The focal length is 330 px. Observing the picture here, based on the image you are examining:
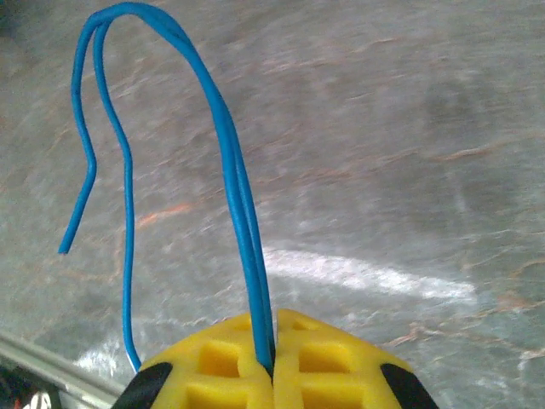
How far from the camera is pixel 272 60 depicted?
17.2cm

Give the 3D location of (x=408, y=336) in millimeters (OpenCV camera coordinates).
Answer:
(71, 72, 177)

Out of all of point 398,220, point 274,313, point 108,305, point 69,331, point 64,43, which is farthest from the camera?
point 69,331

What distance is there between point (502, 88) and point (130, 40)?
20.7 cm

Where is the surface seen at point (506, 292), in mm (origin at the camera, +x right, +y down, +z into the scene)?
(105, 42, 151)

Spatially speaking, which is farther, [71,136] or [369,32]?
[71,136]

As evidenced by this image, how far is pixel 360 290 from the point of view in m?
0.183

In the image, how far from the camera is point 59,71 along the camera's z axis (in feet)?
0.808

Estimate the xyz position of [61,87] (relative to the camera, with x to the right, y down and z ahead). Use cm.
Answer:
(-16.2, -8.6, 24.9)

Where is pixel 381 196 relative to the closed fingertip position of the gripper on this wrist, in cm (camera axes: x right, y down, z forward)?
(5.2, -3.8, 7.2)

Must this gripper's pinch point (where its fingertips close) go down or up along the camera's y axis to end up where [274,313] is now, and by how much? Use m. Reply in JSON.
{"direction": "down", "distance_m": 0.036}

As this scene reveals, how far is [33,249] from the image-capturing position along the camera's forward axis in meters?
0.329

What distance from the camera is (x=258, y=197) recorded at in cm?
19.7

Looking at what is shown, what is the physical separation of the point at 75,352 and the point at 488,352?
0.373 meters

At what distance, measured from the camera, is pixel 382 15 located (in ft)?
0.475

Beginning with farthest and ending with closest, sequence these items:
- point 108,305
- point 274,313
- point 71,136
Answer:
1. point 108,305
2. point 71,136
3. point 274,313

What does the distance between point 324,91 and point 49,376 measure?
0.446 metres

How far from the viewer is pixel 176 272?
0.803 ft

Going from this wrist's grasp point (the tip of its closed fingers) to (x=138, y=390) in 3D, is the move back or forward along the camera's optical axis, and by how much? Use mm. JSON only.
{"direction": "back", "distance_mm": 37}

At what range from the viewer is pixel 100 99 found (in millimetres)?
234

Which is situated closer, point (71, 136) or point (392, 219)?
point (392, 219)

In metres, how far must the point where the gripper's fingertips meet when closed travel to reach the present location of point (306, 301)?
0.111

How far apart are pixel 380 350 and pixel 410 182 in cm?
10.5

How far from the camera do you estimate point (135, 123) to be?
8.86 inches

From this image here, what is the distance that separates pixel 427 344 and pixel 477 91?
0.414 ft

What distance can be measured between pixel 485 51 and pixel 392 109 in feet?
0.133

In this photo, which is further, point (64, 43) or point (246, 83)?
point (64, 43)
